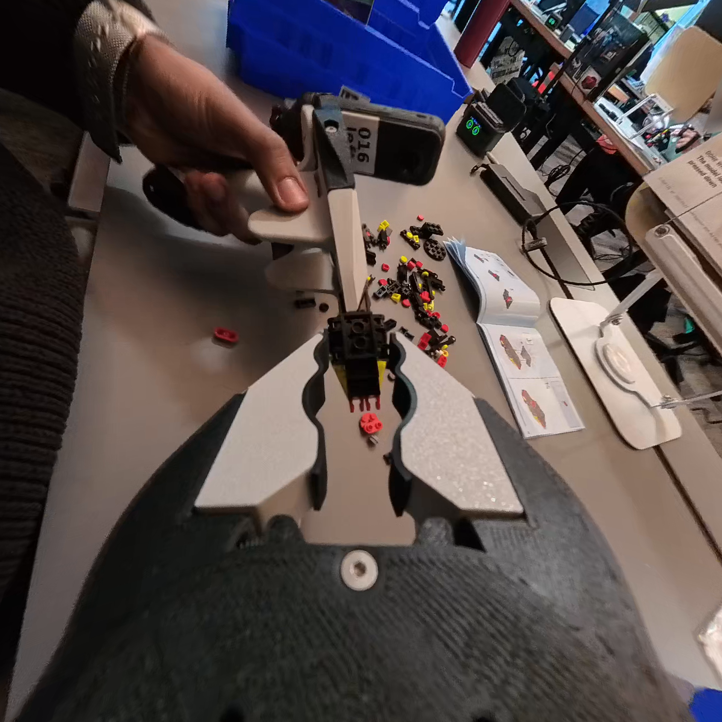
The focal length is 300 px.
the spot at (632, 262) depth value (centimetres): 168.9
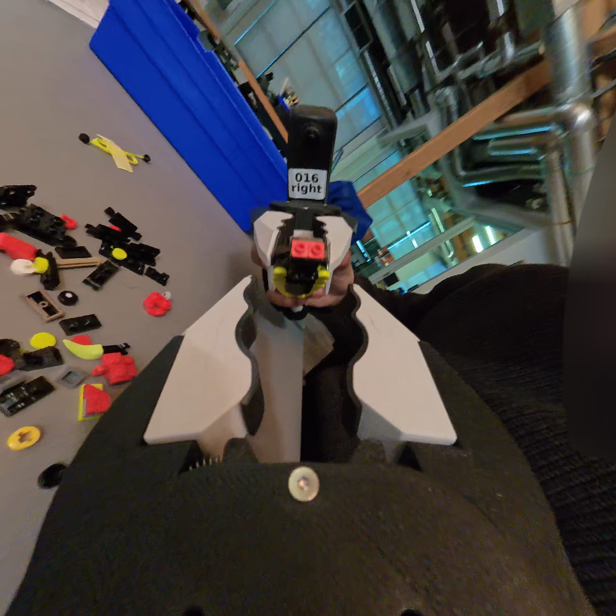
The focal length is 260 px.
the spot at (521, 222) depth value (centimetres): 283.0
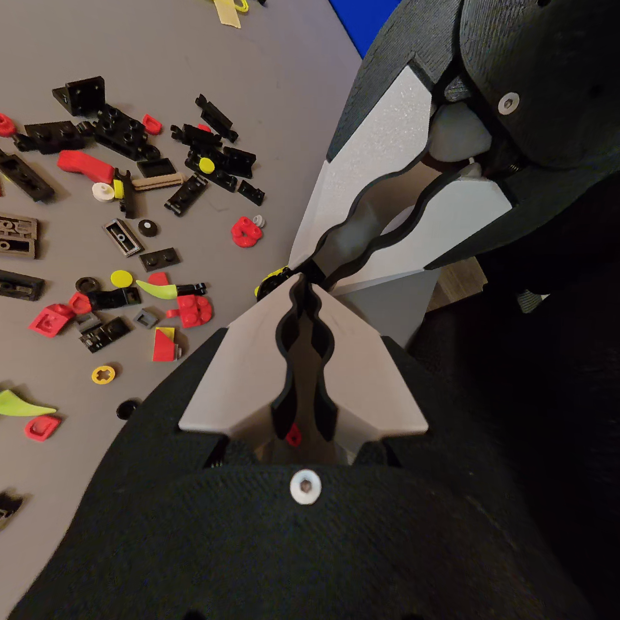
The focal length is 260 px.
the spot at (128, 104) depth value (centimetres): 13.2
